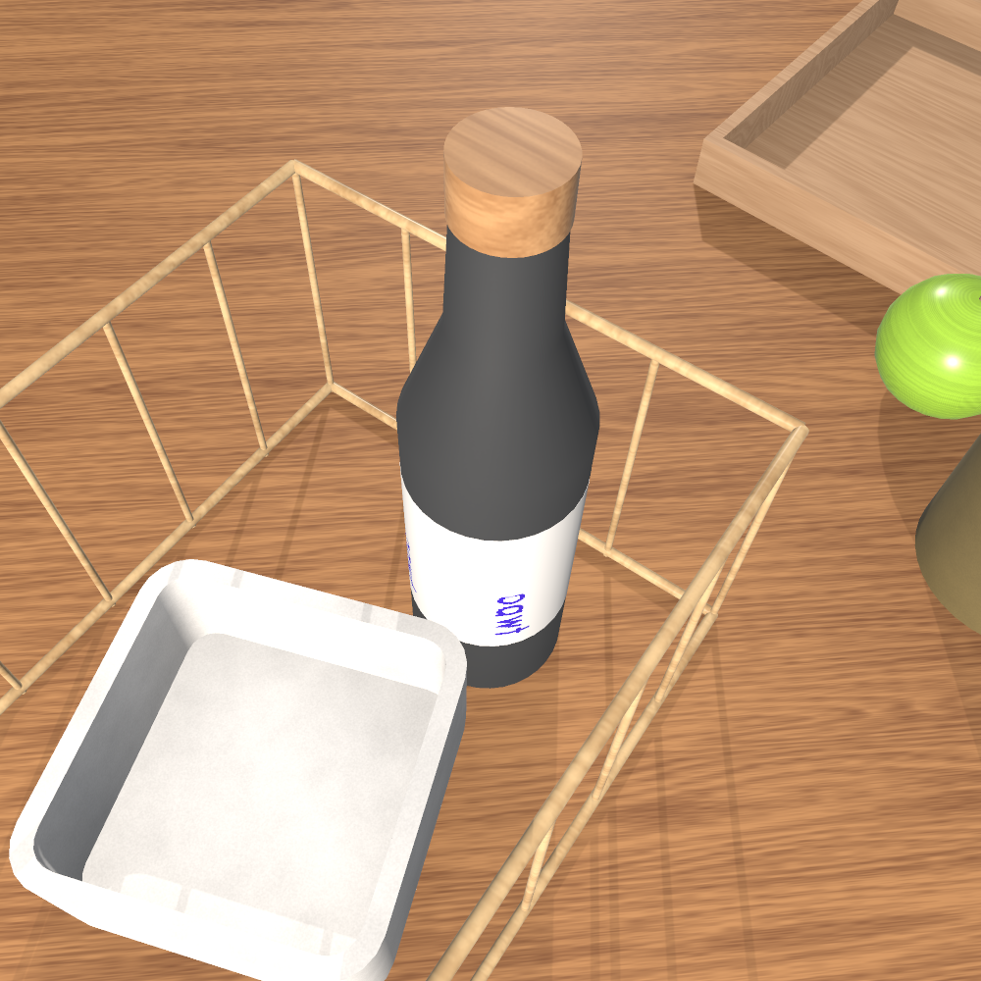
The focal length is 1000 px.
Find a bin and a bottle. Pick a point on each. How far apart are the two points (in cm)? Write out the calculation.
Bin: at (251, 777), depth ~ 36.8 cm
Bottle: at (499, 401), depth ~ 25.8 cm
Difference in the image plane ~ 15.7 cm
Depth difference = 36.8 - 25.8 = 11.0 cm
Distance = sqrt(difference in the image plane**2 + depth difference**2) = sqrt(15.7**2 + 11.0**2) = 19.2 cm
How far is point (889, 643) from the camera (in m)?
0.41
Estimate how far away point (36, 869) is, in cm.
30.3
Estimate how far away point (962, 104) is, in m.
0.60
